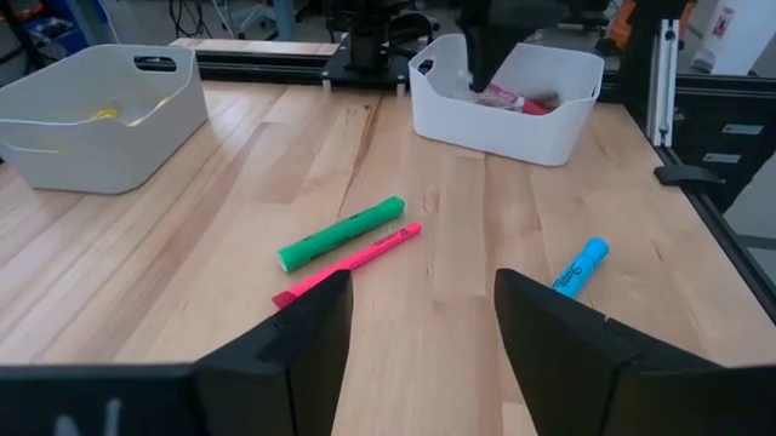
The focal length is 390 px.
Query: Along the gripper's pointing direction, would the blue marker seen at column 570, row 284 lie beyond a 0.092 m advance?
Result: yes
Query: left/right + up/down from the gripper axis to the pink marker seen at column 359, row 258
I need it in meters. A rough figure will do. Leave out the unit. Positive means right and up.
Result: -0.04, -0.08
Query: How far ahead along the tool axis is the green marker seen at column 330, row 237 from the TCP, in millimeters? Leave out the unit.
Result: 201
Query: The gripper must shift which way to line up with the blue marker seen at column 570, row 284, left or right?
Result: right
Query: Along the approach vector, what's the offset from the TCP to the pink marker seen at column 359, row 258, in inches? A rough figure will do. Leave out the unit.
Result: 7
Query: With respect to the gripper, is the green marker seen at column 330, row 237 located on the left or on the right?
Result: left
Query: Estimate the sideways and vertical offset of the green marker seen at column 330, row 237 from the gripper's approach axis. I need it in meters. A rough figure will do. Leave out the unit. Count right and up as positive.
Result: -0.06, -0.07
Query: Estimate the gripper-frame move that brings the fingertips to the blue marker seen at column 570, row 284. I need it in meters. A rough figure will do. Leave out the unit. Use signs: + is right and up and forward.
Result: 0.12, -0.08, 0.15
